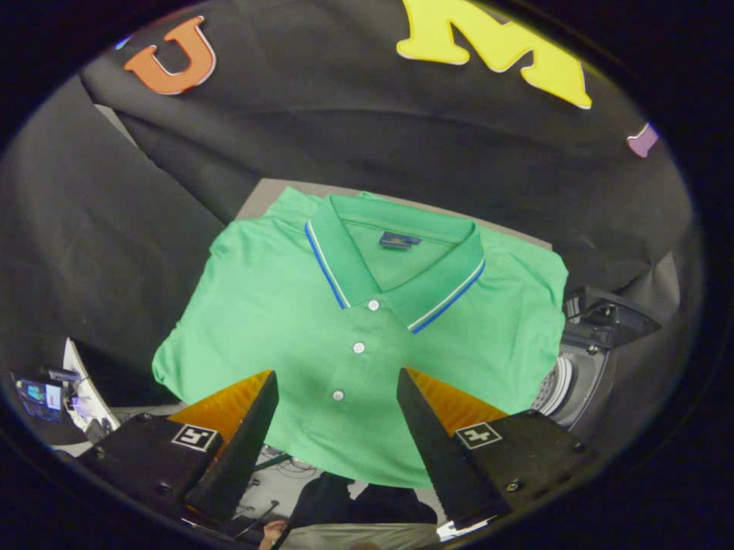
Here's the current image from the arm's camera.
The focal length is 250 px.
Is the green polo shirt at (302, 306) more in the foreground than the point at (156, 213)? yes
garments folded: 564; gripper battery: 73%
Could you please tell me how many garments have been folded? 564 garments
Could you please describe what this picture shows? A green polo shirt is laid out in front of two gripper fingers, with black fabric and some colourful letters behind it.
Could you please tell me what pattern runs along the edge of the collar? Blue and white stripes.
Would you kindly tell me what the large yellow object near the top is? It is a yellow letter M.
